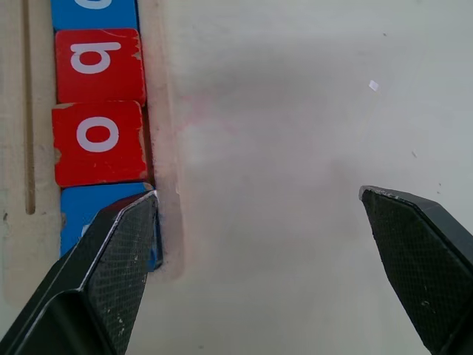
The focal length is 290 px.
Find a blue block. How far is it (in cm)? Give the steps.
Pixel: (112, 14)
Endpoints: (53, 15), (136, 14)
Size in the image = √((136 - 53)² + (15 - 14)²) = 83 px
True size ≈ 3.1 cm
Depth = focal length × true size / size in the image = 290 × 3.1 / 83 = 10.8 cm
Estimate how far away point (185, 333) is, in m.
0.098
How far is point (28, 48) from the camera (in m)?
0.110
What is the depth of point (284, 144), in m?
0.122
